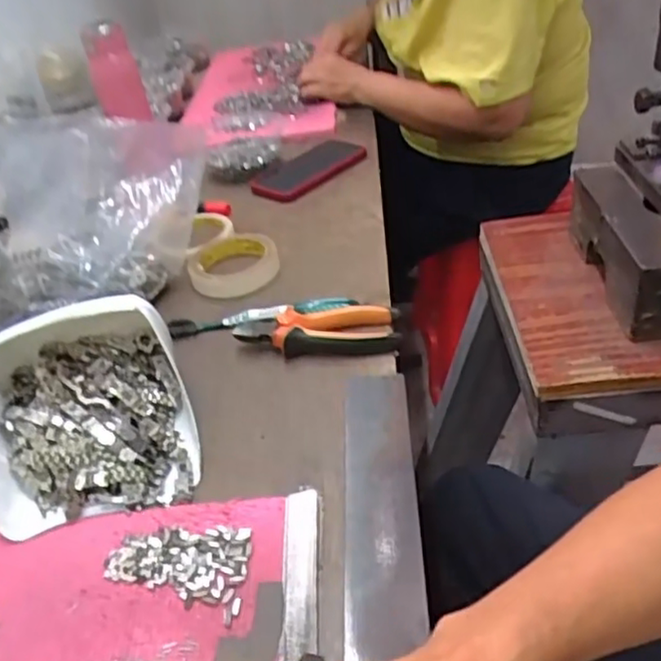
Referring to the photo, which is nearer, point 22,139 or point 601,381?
point 601,381

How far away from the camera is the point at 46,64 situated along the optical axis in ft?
3.89

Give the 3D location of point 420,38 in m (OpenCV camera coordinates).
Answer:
(0.164, -0.532, 1.195)

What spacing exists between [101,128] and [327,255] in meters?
0.27

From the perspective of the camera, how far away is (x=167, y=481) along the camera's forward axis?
0.49 metres

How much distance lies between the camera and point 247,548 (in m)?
0.42

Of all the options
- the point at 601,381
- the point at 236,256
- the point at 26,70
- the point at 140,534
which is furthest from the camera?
the point at 26,70

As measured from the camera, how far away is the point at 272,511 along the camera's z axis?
44.7 cm

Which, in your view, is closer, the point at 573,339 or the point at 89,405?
the point at 89,405

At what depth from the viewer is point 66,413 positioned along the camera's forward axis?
49.6 centimetres

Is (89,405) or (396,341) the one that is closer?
(89,405)

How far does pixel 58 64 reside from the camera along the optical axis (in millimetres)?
1177

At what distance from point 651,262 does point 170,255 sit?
507 millimetres

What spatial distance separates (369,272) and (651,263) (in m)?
0.27

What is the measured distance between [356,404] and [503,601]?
225 mm

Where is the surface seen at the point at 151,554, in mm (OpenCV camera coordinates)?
(-117, 146, 428)

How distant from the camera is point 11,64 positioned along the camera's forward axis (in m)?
0.89

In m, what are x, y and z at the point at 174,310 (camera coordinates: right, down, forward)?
(-0.170, -0.022, 0.715)

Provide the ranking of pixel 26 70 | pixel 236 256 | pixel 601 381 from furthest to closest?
pixel 26 70
pixel 236 256
pixel 601 381

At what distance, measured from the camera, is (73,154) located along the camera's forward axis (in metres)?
0.67

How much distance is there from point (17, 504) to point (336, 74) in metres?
0.87

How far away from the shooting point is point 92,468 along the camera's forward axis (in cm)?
47.6

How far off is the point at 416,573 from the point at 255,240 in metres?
0.45
